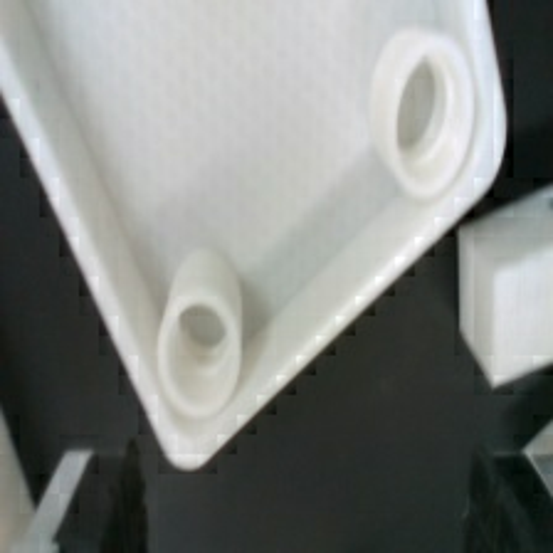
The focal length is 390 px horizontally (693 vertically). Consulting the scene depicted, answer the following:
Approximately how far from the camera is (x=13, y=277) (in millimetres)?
171

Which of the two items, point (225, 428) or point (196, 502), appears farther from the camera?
point (196, 502)

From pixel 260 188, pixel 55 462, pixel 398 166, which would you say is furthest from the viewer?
pixel 55 462

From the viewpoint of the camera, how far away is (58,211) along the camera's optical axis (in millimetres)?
138

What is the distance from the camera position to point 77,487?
7.3 cm

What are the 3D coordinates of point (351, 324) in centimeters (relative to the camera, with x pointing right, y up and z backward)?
(3.5, -1.5, -19.1)

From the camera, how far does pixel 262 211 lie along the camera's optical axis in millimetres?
172

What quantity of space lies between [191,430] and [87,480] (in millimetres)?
88

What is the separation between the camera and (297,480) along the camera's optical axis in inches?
8.18

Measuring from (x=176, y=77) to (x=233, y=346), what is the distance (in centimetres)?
6.5

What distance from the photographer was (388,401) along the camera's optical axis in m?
0.202

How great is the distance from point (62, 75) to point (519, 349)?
0.198m

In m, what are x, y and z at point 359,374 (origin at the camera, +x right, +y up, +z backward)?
(0.040, -0.029, -0.197)

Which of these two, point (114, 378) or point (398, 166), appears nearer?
point (398, 166)

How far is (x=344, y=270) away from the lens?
0.167 m

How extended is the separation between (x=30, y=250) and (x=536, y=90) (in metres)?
0.227

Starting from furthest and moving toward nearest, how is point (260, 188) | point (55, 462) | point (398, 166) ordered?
point (55, 462) → point (260, 188) → point (398, 166)

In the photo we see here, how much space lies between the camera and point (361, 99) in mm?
165

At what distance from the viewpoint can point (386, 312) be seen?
7.53 inches

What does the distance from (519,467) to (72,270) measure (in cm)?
16.9

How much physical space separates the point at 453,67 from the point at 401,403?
0.333 feet

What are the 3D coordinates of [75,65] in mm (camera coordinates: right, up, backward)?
(-80, 46, -154)

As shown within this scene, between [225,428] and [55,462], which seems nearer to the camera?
[225,428]
